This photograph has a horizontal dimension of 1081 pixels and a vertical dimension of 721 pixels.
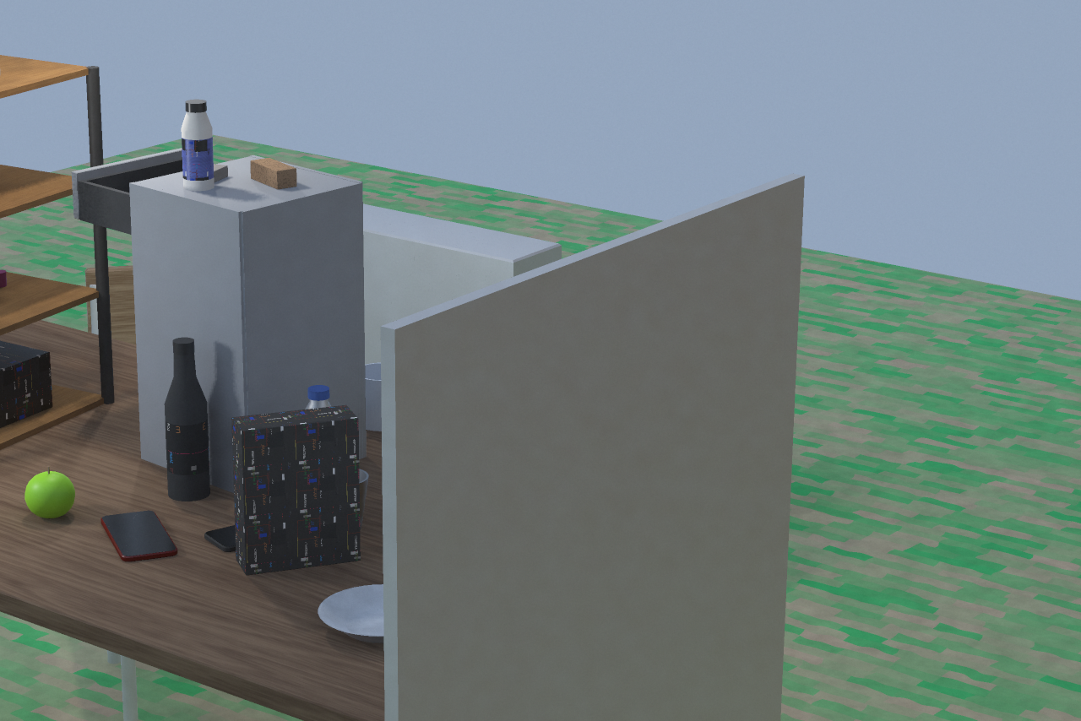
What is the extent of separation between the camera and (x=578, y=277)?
2.962 m

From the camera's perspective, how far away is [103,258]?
385.3cm

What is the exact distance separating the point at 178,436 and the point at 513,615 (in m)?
0.730

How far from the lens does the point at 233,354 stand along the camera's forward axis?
3494 mm

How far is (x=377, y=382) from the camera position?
12.451 ft

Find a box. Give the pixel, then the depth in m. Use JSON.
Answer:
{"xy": [274, 173], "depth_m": 3.536}

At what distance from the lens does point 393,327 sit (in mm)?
2694

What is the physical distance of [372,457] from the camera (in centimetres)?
371.1

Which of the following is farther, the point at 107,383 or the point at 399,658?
the point at 107,383

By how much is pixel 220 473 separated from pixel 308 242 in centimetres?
35.8

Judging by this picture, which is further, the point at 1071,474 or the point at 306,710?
the point at 1071,474

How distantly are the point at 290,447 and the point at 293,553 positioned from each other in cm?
14.9

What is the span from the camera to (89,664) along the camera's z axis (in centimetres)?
516.5

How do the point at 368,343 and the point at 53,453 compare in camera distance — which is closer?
the point at 53,453

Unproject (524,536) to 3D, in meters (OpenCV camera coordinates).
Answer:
(-0.019, 0.211, 2.975)

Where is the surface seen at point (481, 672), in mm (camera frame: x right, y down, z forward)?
(-70, 371, 2956)

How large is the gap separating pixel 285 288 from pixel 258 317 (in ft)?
0.201

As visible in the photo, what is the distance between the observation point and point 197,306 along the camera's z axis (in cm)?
352.4
